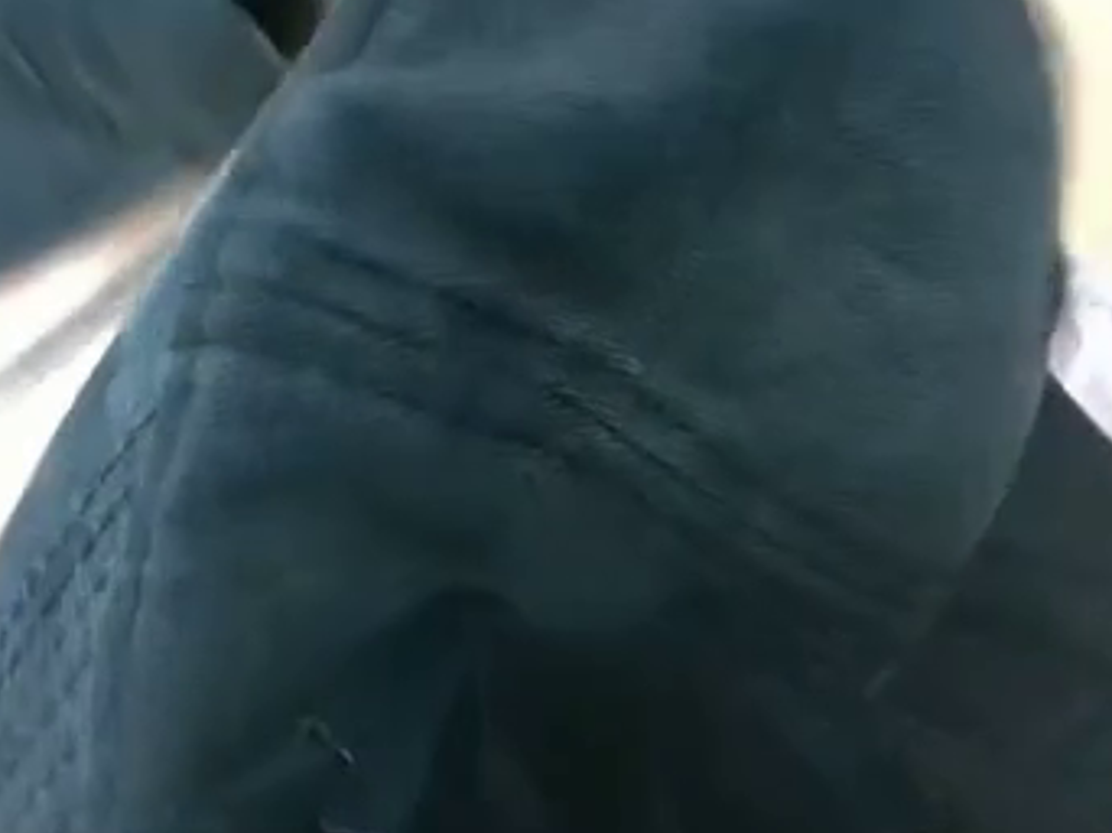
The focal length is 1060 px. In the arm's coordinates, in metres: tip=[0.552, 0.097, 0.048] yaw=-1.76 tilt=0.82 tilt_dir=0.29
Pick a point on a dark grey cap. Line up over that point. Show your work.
Dark grey cap: pixel (586, 421)
Going straight down, the gripper lands at: (604, 643)
Gap right in the picture ~ -0.001 m
Gap up in the picture ~ 0.026 m
Picture right, in the arm's axes = (cos(yaw), sin(yaw)) = (cos(-1.76), sin(-1.76)) = (-0.188, -0.982)
Picture up, in the arm's axes = (-sin(yaw), cos(yaw)) = (0.982, -0.188)
Move = gap right * picture right + gap up * picture up = -0.001 * (-0.188, -0.982) + 0.026 * (0.982, -0.188) = (0.026, -0.004) m
Target = tip + move = (0.552, 0.097) + (0.026, -0.004) = (0.578, 0.093) m
Length of the move = sqrt(0.026**2 + (-0.004)**2) = 0.026 m
Lined up already (within 0.02 m)? 0.026 >= 0.02, so no
